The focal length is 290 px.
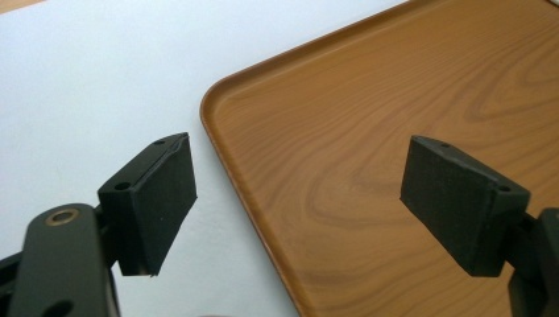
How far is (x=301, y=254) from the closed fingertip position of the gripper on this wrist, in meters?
0.091

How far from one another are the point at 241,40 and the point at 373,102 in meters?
0.139

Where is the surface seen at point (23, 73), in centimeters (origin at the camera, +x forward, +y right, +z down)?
(26.2, -23.7, -7.9)

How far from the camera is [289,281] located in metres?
0.166

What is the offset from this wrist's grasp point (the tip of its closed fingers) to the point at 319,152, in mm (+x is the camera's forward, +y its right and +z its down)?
(100, 24, 0)

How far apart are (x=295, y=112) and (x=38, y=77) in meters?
0.238

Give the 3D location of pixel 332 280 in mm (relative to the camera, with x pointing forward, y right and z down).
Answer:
(166, 31, 71)

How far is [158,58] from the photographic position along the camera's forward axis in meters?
0.266

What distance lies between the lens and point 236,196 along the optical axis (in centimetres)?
19.6

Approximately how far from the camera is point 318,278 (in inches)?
6.57

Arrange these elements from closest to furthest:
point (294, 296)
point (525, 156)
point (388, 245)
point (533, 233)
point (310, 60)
point (533, 233) → point (294, 296) → point (388, 245) → point (525, 156) → point (310, 60)

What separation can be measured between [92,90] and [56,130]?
45mm

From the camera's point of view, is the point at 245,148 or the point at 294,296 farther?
the point at 245,148

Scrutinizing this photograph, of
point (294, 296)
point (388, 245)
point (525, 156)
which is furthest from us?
point (525, 156)

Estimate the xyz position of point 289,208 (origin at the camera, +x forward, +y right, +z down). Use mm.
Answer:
(188, 6, 32)

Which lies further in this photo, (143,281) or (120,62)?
(120,62)

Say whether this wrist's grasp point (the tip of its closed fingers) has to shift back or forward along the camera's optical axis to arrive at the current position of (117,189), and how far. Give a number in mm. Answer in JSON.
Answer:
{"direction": "back", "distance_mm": 36}

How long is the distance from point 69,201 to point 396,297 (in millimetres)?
223

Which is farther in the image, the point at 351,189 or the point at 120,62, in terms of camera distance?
the point at 120,62

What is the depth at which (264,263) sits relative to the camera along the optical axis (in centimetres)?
17.4

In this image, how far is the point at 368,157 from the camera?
203 millimetres

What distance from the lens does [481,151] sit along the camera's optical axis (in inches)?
7.94

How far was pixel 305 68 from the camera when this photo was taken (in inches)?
9.74

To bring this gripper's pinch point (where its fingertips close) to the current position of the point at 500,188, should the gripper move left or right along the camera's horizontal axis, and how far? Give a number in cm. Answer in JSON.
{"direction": "right", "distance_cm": 5.1}

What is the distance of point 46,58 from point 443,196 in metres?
0.346

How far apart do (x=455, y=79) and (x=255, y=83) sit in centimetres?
16.6

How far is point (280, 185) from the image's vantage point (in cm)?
19.6
